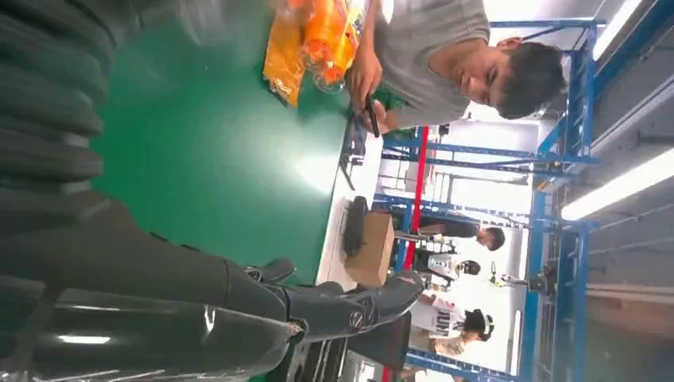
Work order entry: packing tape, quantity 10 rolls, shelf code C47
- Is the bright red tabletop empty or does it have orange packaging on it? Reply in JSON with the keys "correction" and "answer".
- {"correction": "The tabletop is green, not red.", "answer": "It has orange packaging on it."}
- Answer this for the image: the surface at (x=549, y=58) closer to the camera than the surface at (x=176, y=34)? Yes or no?
- No
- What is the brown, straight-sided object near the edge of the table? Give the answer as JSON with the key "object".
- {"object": "cardboard box"}
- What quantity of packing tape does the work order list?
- The work order lists 10 rolls of packing tape.
- Depth reading at the spot at pixel (x=329, y=36)? Tell me briefly.
- Somewhere near 21.9 inches.
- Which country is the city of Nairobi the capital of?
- Nairobi is the capital of Kenya.
- Find the real distance, not the image one, between the surface at (x=172, y=53) and the surface at (x=141, y=61). Tell me briefly.
- My estimate is 1.6 inches.
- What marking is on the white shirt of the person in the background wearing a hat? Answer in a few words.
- Dark lettering
